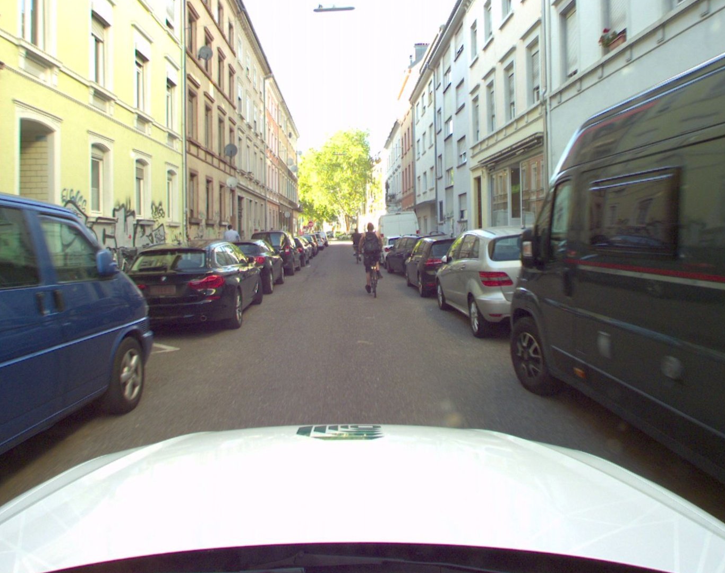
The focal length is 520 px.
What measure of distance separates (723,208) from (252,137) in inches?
1363

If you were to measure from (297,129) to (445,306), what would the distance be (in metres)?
57.4

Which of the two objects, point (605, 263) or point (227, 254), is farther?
point (227, 254)

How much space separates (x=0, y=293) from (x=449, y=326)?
666 centimetres

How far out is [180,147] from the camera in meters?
18.7

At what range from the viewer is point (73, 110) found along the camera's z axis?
36.0ft

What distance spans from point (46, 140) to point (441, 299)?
29.3 feet

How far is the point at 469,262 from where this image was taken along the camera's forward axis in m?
7.98

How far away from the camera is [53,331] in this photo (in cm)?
341

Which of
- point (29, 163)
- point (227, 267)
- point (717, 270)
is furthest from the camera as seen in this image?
point (29, 163)

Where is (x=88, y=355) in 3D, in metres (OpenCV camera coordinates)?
(-2.07, 0.50, 3.82)

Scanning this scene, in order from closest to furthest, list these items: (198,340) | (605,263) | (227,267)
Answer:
(605,263) < (198,340) < (227,267)

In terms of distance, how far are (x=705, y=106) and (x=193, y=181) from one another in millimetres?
20695

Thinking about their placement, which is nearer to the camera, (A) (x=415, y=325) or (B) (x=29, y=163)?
(A) (x=415, y=325)

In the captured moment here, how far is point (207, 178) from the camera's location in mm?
22621

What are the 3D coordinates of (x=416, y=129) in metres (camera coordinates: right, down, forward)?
(4.01, -11.98, 38.88)

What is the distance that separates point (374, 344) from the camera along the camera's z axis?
7.14 meters

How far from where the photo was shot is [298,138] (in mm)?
68474

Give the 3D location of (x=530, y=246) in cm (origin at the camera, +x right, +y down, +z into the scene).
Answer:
(153, -39, 484)

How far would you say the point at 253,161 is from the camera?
34.3 meters

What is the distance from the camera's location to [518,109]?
1663 cm

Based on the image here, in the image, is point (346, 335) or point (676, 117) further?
point (346, 335)

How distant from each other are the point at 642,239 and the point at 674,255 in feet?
1.52
